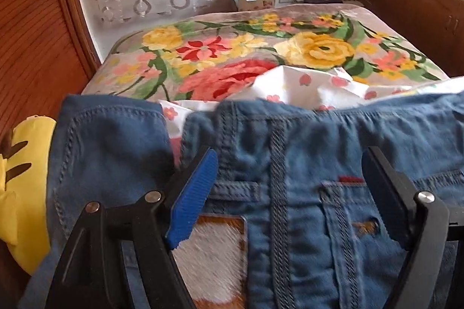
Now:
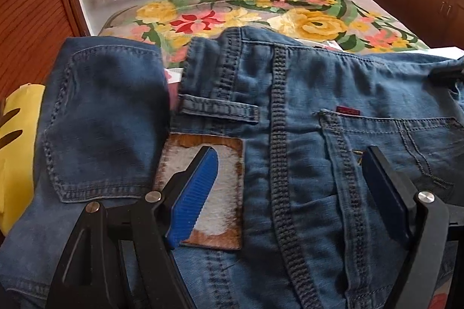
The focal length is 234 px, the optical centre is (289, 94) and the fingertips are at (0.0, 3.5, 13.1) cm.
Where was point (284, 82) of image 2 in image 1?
[283, 157]
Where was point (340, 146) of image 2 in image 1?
[340, 220]
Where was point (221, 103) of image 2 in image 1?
[221, 185]
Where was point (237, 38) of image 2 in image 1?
[231, 116]
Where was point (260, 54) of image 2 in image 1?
[257, 130]
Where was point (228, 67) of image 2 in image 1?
[225, 147]
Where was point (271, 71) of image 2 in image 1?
[269, 146]
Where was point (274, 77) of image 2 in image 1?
[273, 153]
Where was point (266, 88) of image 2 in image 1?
[265, 165]
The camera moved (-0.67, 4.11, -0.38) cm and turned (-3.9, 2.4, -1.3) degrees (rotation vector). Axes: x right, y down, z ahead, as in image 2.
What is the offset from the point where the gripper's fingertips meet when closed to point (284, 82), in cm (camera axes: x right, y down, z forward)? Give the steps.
Same point in image 1: (283, 157)
Lens distortion: small
Without the rotation = (283, 157) rotated by (3.9, -2.4, 1.3) degrees = (272, 140)
Disparity in y = 140 - 82 = 58 px
Pixels from centre = 140 - 94 = 46 px
Depth = (focal length × move down - pixels from centre × move ahead) / disparity = (234 × 4.11 - 46 × (-0.38)) / 58 = (961.74 - (-17.48)) / 58 = 979.22 / 58 = 16.9 cm
Right of the camera = (x - centre x) × depth / focal length = (284 - 289) × 16.9 / 234 = -0.4 cm
Down from the camera = (y - centre y) × depth / focal length = (82 - 94) × 16.9 / 234 = -0.9 cm
From the fingertips = (right, down, depth) - fingertips = (-0.4, -0.9, 16.9) - (0.0, 3.5, 13.1) = (-0.4, -4.4, 3.8) cm
Between the fingers? no
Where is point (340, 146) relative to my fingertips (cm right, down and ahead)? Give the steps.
Same point in image 1: (340, 220)
Lens distortion: too large to triangulate
Estimated depth ≈ 14.4 cm
Right of the camera ≈ 3.3 cm
Down from the camera ≈ 3.3 cm
From the fingertips = (right, down, depth) - fingertips = (3.3, 3.3, 14.4) - (0.0, 3.5, 13.1) = (3.3, -0.2, 1.3) cm
Between the fingers? maybe
